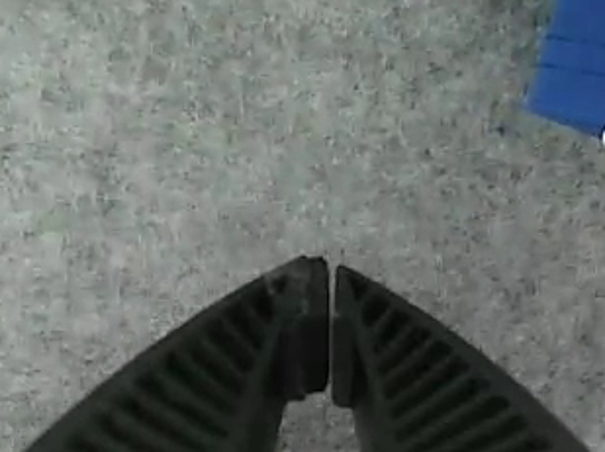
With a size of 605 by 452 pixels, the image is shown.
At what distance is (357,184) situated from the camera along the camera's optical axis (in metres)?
0.23

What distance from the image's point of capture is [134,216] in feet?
0.77

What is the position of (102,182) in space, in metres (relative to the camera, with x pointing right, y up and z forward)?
(-0.051, 0.011, 0.231)

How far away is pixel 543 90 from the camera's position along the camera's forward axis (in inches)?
7.27

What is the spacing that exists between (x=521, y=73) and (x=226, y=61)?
74 millimetres

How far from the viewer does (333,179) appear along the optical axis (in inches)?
8.92

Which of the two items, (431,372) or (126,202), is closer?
(431,372)

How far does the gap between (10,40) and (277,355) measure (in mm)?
138

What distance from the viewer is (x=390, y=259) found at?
0.23 meters

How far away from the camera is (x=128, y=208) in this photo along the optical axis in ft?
0.77

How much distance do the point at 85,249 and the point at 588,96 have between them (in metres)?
0.13

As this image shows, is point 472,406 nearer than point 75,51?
Yes

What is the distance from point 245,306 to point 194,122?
0.11m

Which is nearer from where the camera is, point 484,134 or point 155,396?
point 155,396

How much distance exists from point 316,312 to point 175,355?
0.02 m

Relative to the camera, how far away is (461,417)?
3.96 inches

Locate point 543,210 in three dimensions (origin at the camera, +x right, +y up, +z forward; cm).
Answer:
(6.3, 0.4, 22.6)

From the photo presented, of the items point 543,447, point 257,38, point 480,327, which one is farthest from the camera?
point 480,327

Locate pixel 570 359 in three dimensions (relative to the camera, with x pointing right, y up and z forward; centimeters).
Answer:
(7.4, -3.7, 24.1)

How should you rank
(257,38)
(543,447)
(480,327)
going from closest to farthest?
(543,447), (257,38), (480,327)

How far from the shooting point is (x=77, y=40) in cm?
21.8

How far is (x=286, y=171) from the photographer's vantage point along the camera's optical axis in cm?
22.7

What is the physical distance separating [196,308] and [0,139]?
66mm
